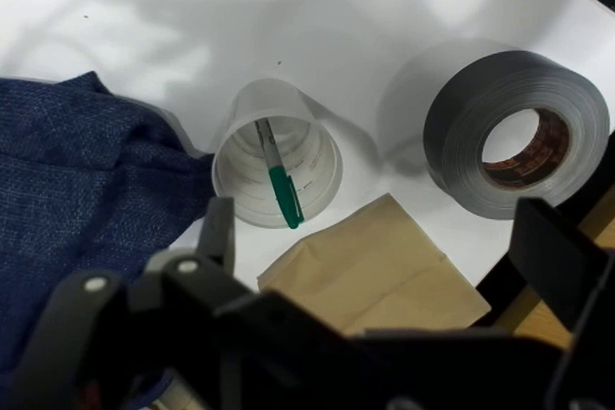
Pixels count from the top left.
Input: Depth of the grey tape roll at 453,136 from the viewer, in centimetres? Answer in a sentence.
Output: The grey tape roll at 453,136 lies at roughly 43.1 centimetres from the camera.
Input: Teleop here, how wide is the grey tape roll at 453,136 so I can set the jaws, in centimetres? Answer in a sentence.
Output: The grey tape roll at 453,136 measures 16.1 centimetres across.
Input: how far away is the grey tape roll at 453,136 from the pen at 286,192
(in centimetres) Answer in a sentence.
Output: The direct distance between the pen at 286,192 and the grey tape roll at 453,136 works out to 15.4 centimetres.
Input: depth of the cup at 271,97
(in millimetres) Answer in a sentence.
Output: The range from the camera to the cup at 271,97 is 380 millimetres.
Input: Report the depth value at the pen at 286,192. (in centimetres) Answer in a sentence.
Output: From where the picture was taken, the pen at 286,192 is about 38.8 centimetres away.
